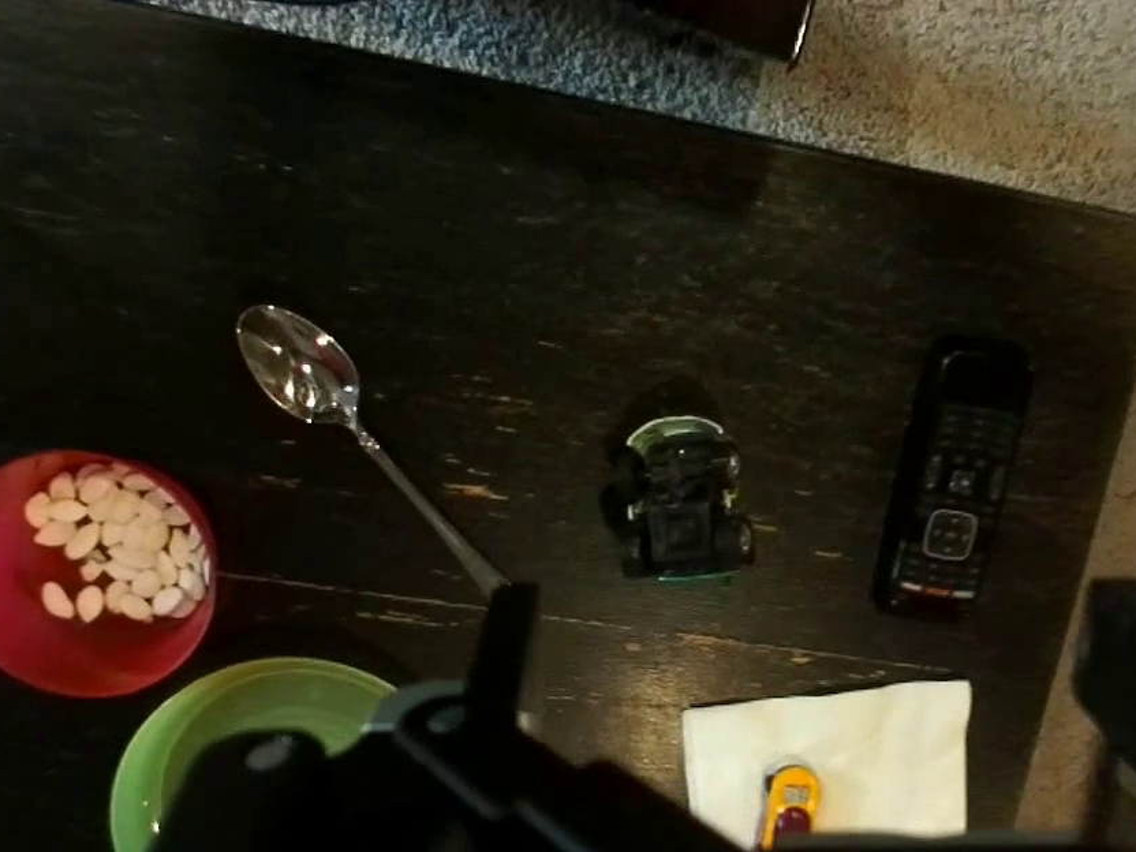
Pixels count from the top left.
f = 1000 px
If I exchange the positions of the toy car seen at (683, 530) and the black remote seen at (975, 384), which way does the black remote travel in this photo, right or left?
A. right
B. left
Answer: B
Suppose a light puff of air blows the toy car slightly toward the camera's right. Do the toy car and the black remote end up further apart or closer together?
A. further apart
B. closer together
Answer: B
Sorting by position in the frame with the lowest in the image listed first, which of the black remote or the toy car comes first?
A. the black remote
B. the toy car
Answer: B
